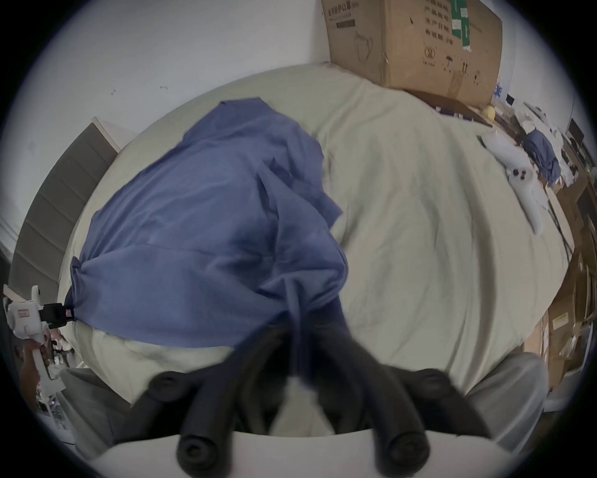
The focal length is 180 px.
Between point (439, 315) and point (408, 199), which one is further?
point (408, 199)

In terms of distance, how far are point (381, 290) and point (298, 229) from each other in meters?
0.09

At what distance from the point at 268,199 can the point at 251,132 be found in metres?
0.14

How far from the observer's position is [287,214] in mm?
163

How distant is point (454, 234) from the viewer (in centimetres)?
14.2

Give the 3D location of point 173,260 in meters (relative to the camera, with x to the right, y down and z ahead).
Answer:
(-0.146, 0.024, 0.173)

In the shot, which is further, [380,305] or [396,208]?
[396,208]

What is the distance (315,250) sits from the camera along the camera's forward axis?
0.478 feet

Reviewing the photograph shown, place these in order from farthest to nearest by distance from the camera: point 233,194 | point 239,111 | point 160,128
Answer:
point 160,128 → point 239,111 → point 233,194

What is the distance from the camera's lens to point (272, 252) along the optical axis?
0.545 feet

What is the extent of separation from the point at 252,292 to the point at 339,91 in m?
0.45

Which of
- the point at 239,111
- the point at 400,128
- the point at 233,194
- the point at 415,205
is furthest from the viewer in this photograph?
the point at 239,111

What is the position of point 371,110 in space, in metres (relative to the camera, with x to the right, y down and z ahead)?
(0.134, -0.237, 0.250)

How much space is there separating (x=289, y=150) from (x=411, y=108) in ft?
0.99

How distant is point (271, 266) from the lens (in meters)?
0.16

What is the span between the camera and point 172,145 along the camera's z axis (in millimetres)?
326

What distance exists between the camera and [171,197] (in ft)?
0.69

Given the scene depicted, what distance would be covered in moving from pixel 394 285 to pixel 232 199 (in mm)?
187

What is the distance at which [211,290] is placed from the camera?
0.499 feet

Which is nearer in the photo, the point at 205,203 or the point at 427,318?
the point at 427,318

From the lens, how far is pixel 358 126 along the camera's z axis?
0.23 m

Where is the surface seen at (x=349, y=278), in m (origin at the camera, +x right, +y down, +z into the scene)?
(0.042, 0.032, 0.138)

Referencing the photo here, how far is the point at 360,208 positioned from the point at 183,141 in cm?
36.2
